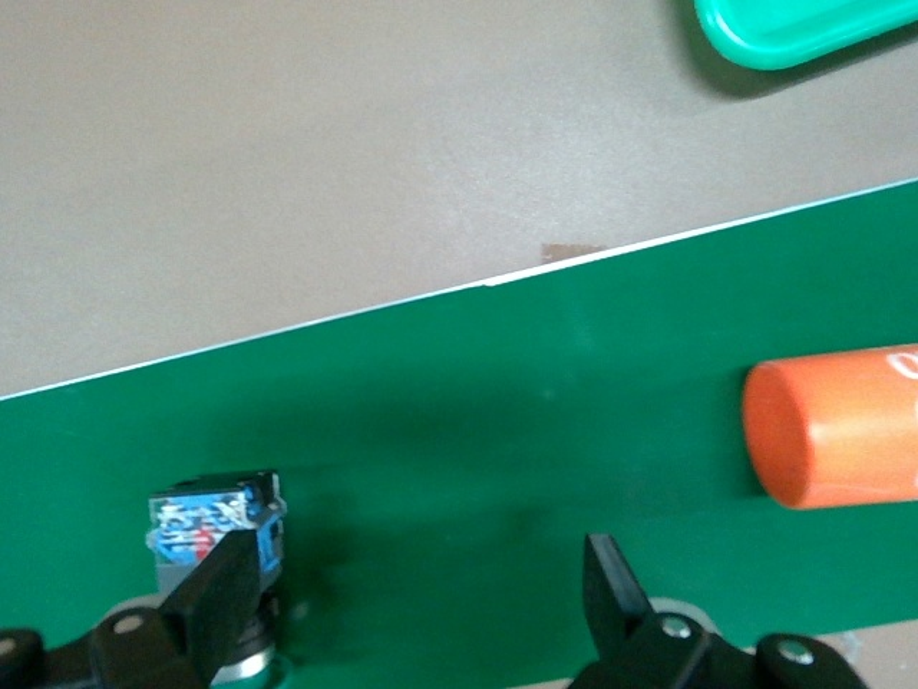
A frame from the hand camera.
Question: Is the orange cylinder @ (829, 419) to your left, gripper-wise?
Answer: No.

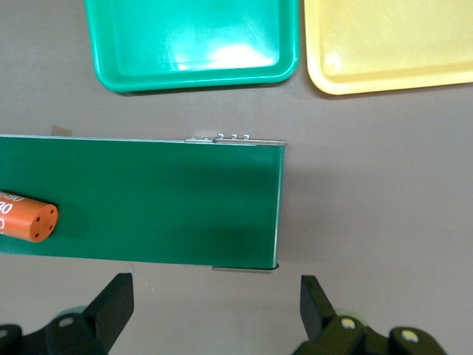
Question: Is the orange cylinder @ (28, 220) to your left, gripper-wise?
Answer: Yes.

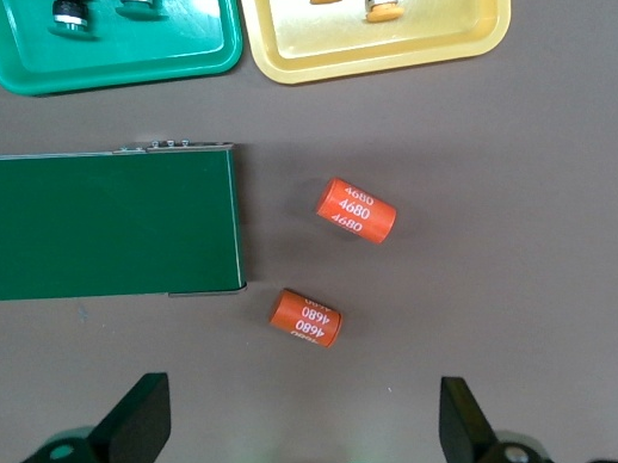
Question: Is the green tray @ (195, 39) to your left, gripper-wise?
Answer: Yes.

